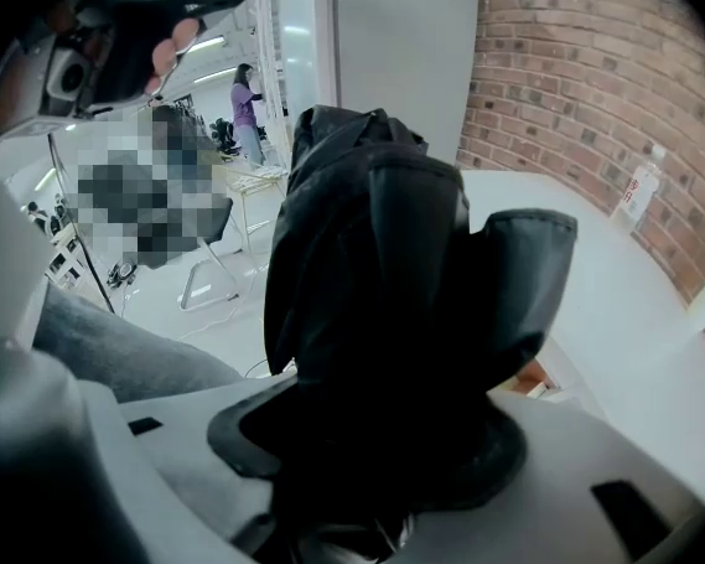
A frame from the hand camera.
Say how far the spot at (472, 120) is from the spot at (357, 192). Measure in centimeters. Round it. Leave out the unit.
86
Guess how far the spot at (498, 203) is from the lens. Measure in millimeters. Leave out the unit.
205
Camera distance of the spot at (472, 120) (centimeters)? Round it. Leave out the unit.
50
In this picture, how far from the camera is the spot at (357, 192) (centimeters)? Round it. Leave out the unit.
6
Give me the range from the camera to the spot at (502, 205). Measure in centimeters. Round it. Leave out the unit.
20
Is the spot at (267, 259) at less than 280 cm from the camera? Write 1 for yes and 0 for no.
1
